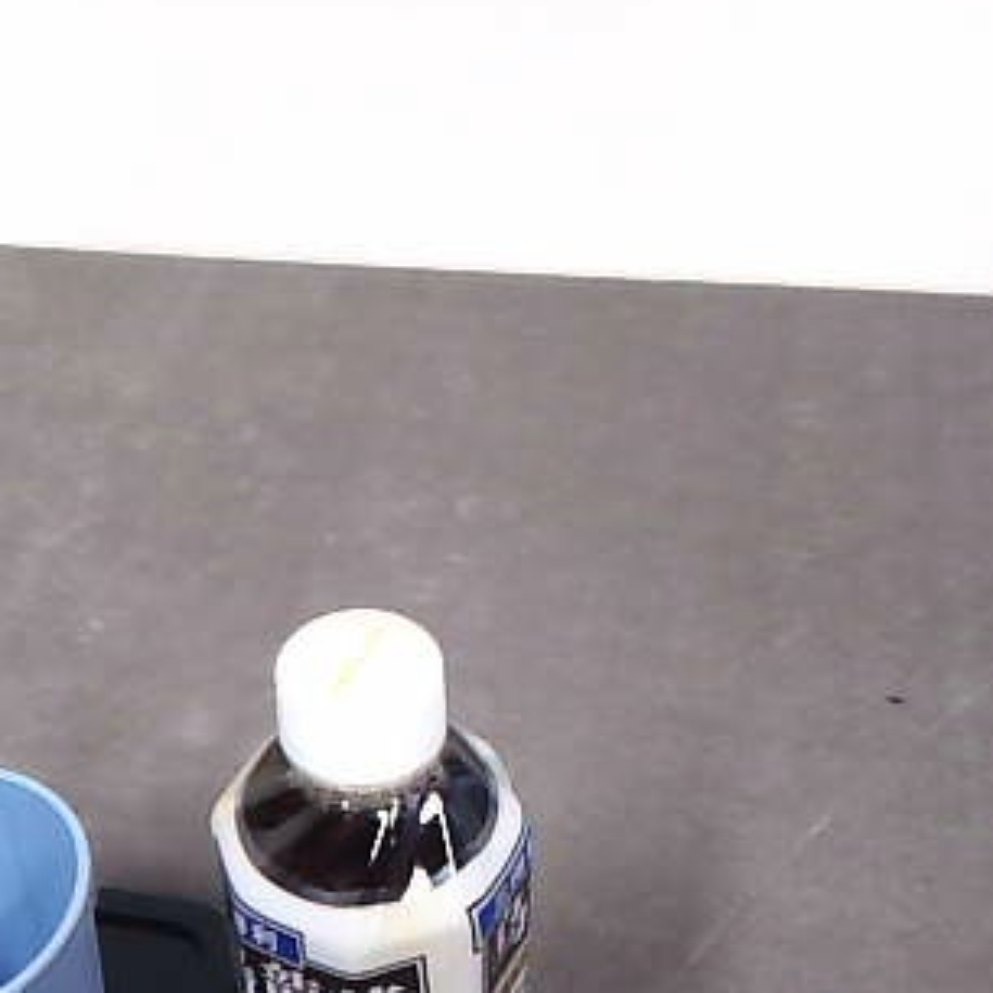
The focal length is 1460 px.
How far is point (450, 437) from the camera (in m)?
0.65
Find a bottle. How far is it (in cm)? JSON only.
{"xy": [372, 838], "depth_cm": 26.4}
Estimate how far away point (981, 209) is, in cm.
67.9
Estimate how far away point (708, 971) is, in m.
0.45
